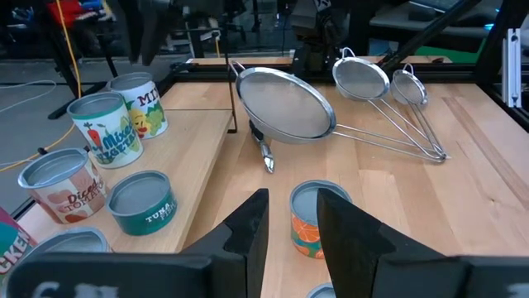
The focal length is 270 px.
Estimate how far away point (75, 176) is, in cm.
27.2
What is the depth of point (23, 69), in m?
3.28
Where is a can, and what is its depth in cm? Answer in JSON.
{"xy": [97, 112], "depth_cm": 32.6}
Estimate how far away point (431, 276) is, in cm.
4.2
